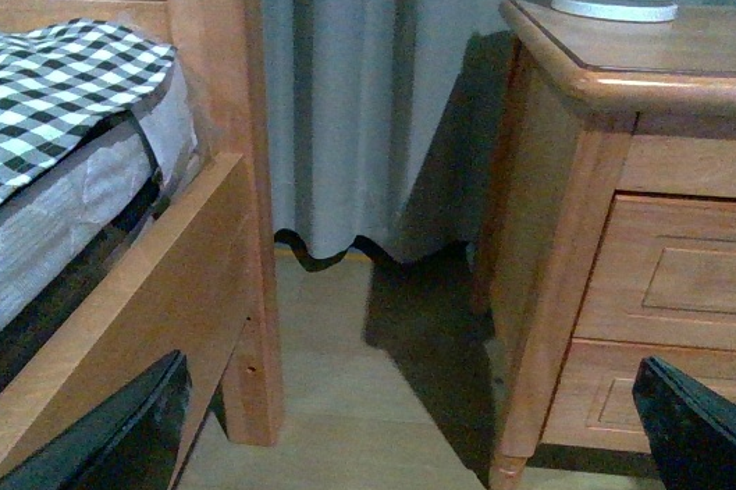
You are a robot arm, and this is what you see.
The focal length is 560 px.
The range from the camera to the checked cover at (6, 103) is 28.0 centimeters.
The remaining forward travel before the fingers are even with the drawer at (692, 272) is 30.4 centimeters.
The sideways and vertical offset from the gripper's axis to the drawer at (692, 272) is 26.1 centimeters to the right and 16.4 centimeters down.
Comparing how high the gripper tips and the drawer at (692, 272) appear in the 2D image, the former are lower.
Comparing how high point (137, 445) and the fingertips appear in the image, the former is lower.
